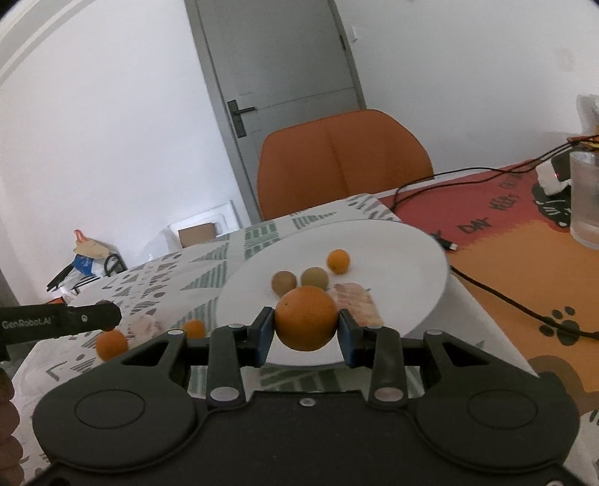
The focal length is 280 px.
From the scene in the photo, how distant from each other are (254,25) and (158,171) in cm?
109.8

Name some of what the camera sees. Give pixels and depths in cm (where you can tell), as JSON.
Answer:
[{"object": "clear glass", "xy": [586, 198]}, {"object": "orange-red mat", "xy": [505, 262], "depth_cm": 24.3}, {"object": "grey door", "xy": [281, 75], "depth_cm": 143.4}, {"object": "orange chair", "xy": [344, 161], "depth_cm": 76.5}, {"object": "plate", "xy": [412, 262], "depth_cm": 24.7}]

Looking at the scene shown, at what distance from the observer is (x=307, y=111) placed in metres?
1.545

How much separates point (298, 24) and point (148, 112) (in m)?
1.080

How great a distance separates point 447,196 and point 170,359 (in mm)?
469

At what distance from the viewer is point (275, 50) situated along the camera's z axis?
1363 millimetres

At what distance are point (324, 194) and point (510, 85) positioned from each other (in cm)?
63.1

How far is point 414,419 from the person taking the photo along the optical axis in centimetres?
4.7

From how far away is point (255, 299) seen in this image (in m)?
0.271

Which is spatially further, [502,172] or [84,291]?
[84,291]

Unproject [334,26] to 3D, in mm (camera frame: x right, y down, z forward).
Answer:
(166, -1381, 1338)

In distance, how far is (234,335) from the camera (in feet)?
0.300

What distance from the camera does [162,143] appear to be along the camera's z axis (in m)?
1.482

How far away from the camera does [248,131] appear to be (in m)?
1.538

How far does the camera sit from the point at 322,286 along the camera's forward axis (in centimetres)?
26.7

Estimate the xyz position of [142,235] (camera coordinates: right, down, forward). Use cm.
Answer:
(-113.1, -8.1, 167.8)

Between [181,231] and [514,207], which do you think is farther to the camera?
[181,231]
